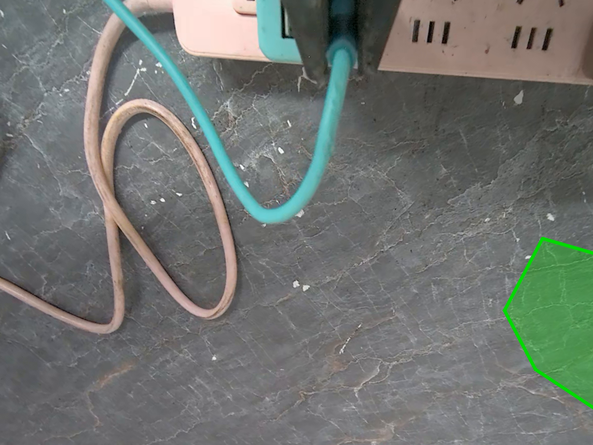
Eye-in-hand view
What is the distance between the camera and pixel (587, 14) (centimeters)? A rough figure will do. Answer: 13
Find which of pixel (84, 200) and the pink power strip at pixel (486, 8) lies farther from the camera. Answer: pixel (84, 200)
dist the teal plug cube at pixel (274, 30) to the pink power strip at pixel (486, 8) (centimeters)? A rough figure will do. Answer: 9
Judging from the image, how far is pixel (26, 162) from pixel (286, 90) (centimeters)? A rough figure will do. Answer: 19
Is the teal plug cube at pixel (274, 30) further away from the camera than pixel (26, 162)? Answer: No
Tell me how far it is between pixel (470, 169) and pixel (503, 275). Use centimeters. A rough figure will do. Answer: 7
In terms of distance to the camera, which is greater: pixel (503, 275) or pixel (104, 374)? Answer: pixel (104, 374)
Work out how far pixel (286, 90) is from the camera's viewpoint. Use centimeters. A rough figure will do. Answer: 20
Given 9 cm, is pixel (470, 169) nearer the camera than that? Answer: No
